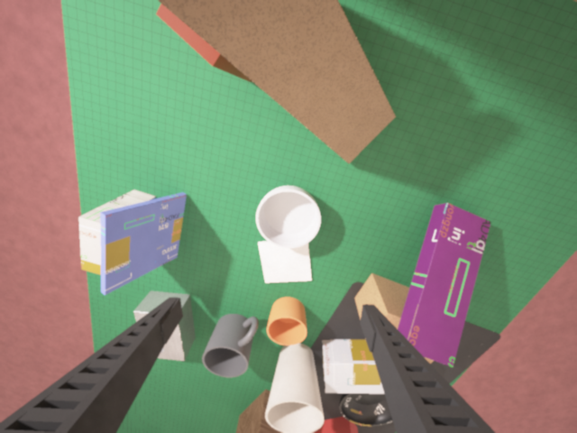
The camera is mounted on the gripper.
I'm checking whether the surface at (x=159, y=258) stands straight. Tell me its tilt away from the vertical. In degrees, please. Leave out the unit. 21
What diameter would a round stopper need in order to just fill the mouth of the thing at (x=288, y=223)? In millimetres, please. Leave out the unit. 77
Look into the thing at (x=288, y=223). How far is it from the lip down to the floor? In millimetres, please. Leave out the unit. 28
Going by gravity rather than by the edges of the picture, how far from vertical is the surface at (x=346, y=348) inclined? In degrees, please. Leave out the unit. 0
